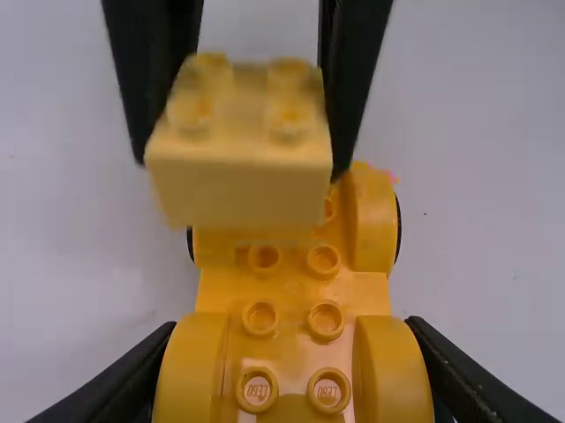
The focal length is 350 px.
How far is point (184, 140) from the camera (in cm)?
6.2
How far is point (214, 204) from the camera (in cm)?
7.0
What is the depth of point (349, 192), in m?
0.10
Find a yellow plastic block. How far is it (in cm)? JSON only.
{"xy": [238, 152], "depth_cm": 6.2}
